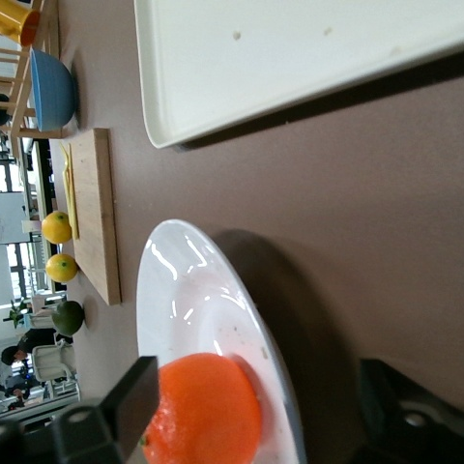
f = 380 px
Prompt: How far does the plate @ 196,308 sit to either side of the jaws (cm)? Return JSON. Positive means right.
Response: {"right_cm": -4.9}

